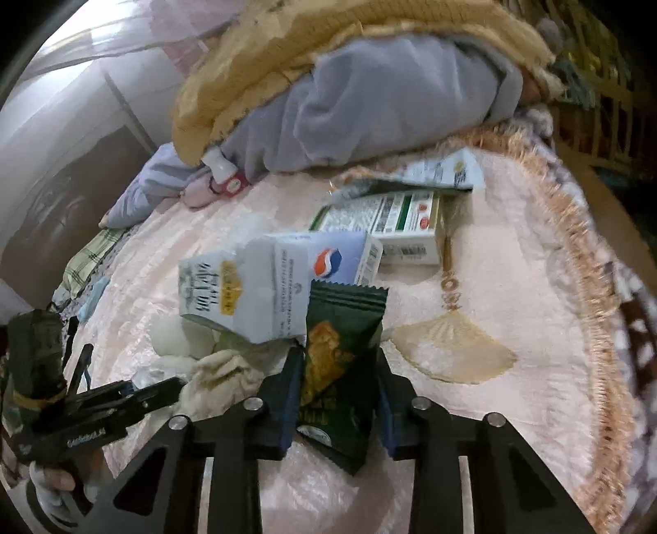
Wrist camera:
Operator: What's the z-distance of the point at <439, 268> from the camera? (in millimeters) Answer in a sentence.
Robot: It's roughly 153 mm from the lens.
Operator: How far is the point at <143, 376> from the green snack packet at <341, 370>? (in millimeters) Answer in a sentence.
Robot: The distance is about 174 mm.
